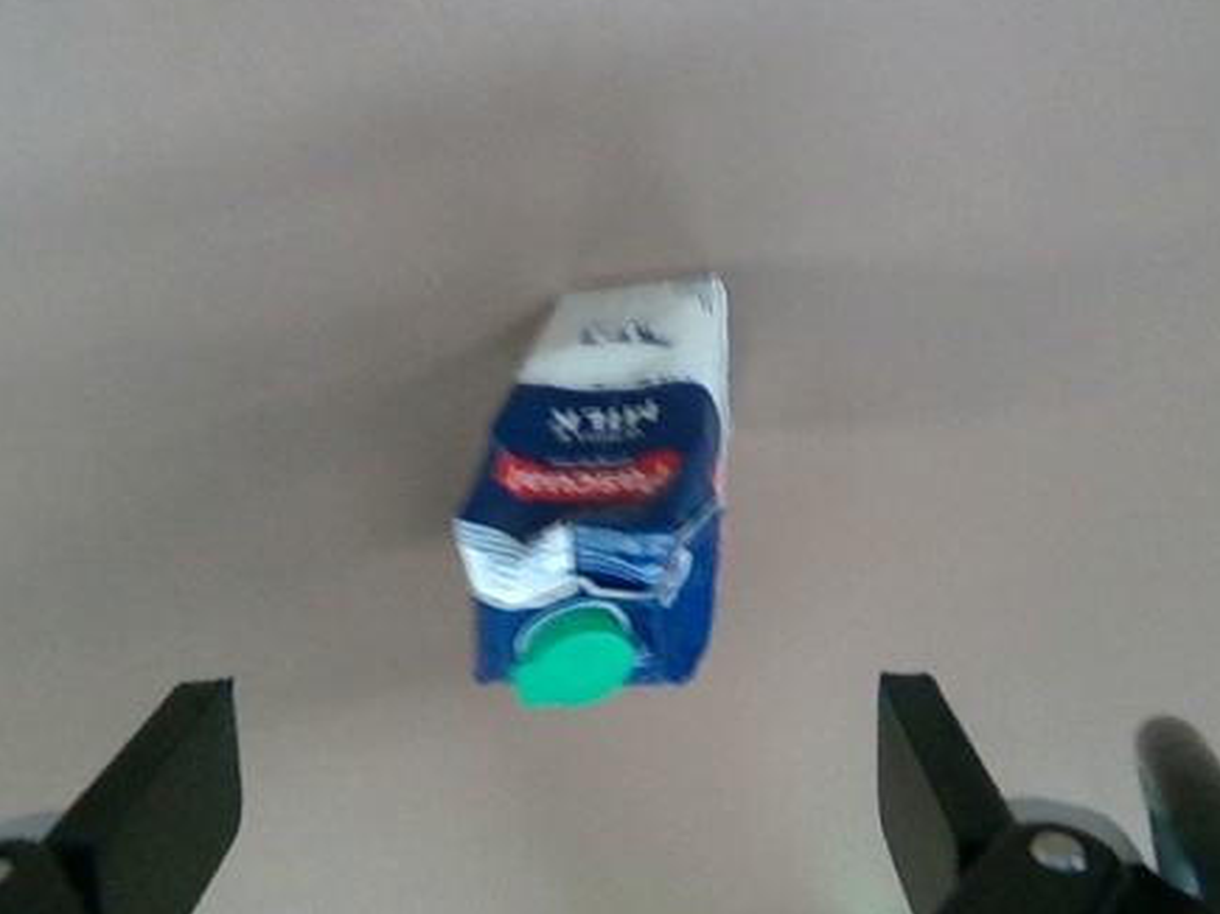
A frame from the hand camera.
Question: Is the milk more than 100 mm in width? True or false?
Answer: False.

